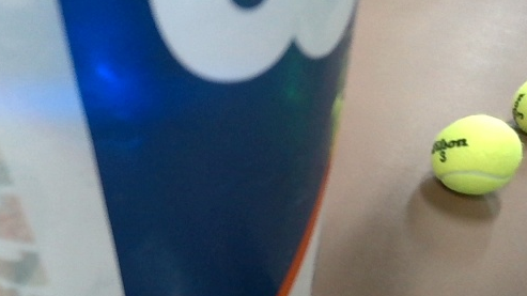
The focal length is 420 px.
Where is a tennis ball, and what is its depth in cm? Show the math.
Position in the image: (478, 150)
Endpoints: (477, 114), (477, 193)
Apparent span = 193 - 114 = 79 px
Physical span ≈ 6.7 cm
Distance from the camera = focal length × physical span / apparent span = 420 × 6.7 / 79 = 35.6 cm
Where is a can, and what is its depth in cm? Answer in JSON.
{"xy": [114, 109], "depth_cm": 6.5}
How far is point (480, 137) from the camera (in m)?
0.333
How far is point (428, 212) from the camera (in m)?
0.355
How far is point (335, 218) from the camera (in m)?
0.347
